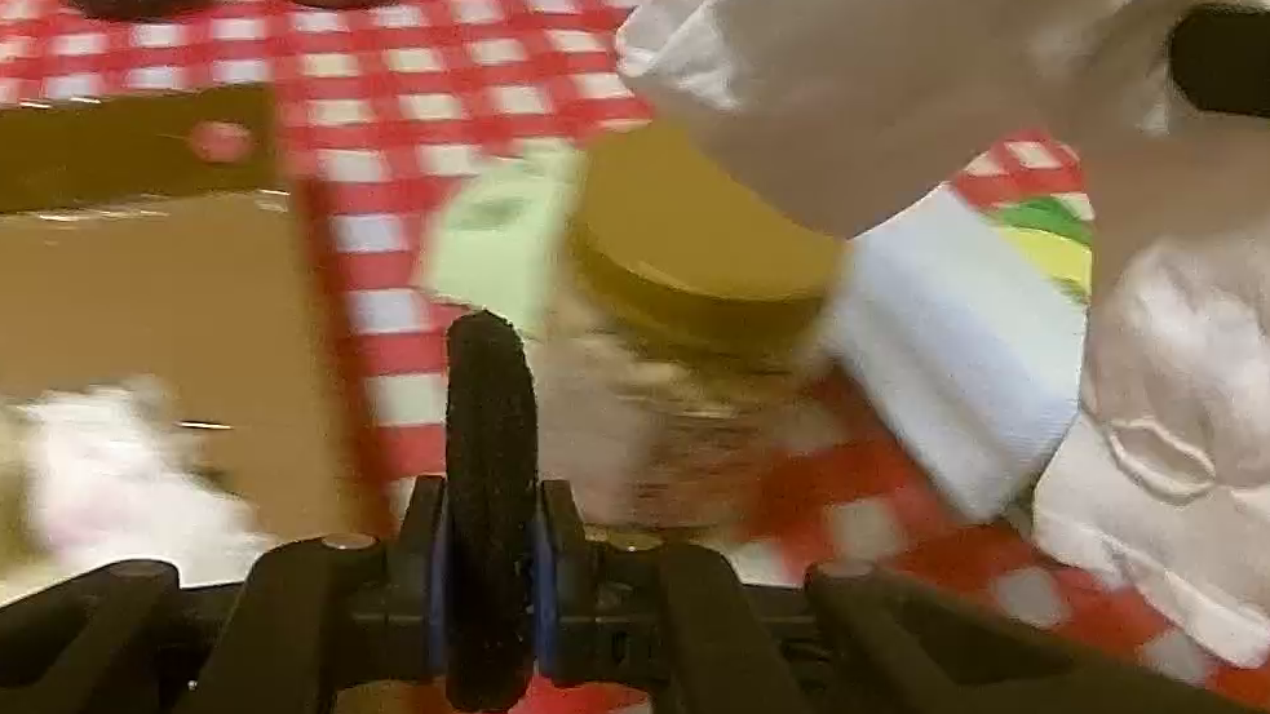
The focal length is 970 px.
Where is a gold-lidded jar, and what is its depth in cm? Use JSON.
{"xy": [691, 295], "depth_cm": 26.8}
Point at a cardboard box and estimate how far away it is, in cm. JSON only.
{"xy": [74, 243], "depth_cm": 45.3}
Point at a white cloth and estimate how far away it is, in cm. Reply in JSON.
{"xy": [964, 347], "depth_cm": 35.1}
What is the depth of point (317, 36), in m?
0.623
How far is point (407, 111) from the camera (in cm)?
56.9
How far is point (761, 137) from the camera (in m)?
0.183
